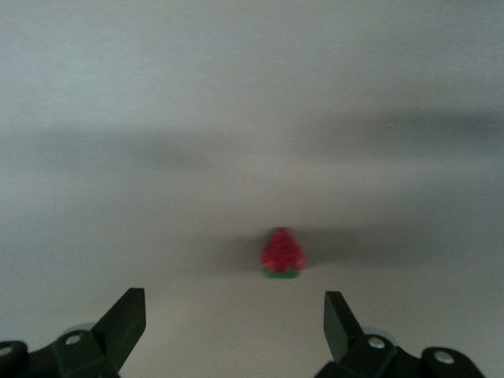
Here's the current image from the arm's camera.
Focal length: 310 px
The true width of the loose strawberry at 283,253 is 0.033 metres.
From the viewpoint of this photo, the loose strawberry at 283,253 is 0.227 metres away.
